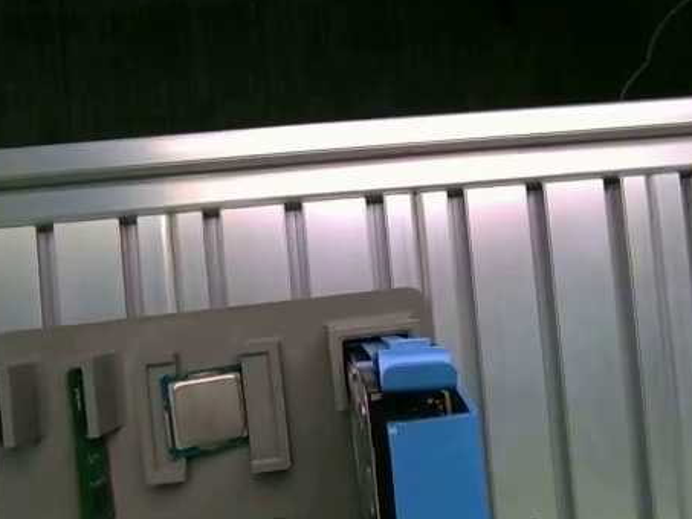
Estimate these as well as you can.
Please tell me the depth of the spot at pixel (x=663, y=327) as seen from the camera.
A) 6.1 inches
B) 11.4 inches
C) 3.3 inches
B)
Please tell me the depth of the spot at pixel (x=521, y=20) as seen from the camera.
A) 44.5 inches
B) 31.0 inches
A)
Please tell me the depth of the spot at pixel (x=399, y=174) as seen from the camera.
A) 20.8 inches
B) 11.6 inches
B)
